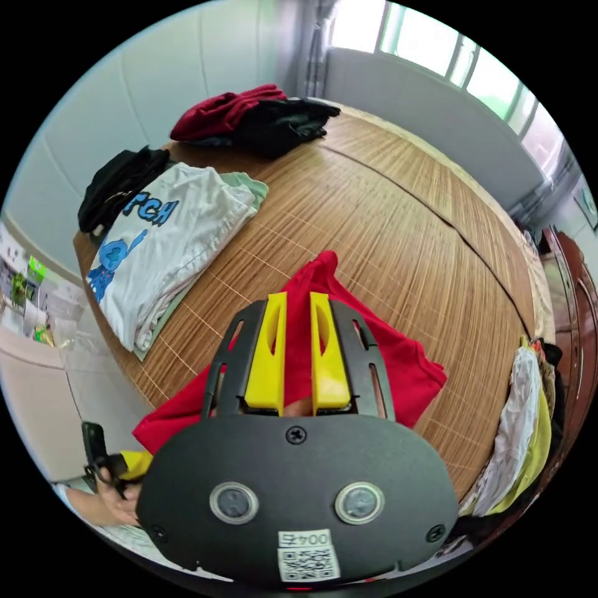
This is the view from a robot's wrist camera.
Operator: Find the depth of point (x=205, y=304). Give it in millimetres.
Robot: Approx. 253 millimetres.
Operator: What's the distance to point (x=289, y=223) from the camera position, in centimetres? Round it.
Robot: Approx. 31 centimetres.
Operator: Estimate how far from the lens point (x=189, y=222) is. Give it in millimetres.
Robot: Approx. 257 millimetres.
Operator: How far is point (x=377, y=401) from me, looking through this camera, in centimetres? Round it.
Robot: Approx. 6 centimetres.
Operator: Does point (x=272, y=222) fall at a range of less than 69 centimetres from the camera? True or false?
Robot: True.
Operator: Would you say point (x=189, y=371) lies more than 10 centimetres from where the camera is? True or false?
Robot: True.
